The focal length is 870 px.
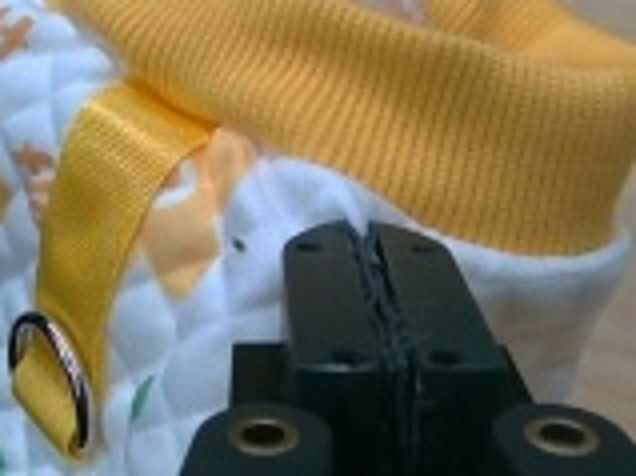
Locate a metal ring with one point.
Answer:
(66, 362)

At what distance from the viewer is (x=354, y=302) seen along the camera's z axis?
3.55 inches

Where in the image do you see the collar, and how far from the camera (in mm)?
(378, 58), 121 mm

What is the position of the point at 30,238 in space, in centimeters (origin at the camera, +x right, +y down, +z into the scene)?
(-5.1, 0.0, 15.1)

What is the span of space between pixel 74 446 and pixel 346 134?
0.066 meters

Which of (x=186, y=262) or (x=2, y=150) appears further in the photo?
(x=2, y=150)

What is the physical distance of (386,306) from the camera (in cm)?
9.2

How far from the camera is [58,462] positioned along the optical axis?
145mm

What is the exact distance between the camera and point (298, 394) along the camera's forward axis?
0.079 metres

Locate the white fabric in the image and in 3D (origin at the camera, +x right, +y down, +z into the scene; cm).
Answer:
[574, 294], at (3.9, 0.9, 13.5)

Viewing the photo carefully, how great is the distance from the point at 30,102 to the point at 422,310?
8.8cm

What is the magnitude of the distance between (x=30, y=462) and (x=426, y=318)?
0.097 m

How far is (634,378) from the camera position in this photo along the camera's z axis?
244 mm

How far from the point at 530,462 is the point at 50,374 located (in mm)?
98

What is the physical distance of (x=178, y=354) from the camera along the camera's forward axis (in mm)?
119

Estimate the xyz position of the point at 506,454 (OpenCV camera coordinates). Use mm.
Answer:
(15, 17, 70)

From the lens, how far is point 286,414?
0.240ft

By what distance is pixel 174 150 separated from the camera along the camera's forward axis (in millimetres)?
124

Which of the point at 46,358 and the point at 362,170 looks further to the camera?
the point at 46,358
